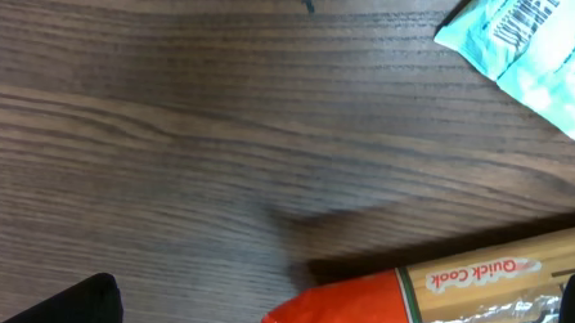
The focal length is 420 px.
[INFO] more distant of pixel [88, 119] / pixel [551, 301]: pixel [88, 119]
[INFO] range pixel [551, 301] to pixel [567, 149]: 7.2 cm
[INFO] pixel [382, 174] depth (from camera): 20.3 cm
[INFO] pixel [175, 26] range from camera: 19.0 cm
[INFO] depth reading for pixel [567, 149]: 18.8 cm
[INFO] camera depth of pixel [313, 160]: 20.5 cm
[INFO] pixel [313, 160] / pixel [88, 119] distance: 11.0 cm
